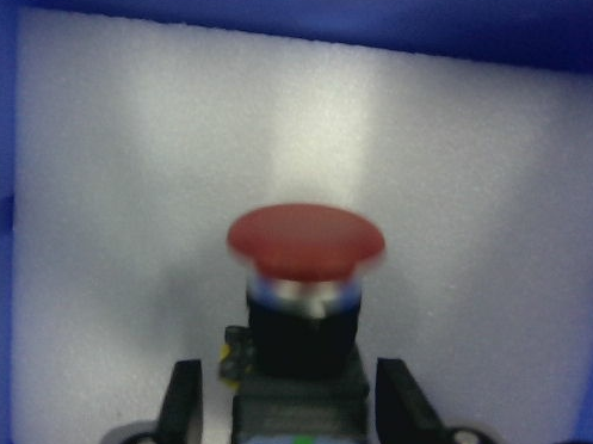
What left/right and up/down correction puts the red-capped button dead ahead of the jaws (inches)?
right: 0.1 inches; up: 1.8 inches

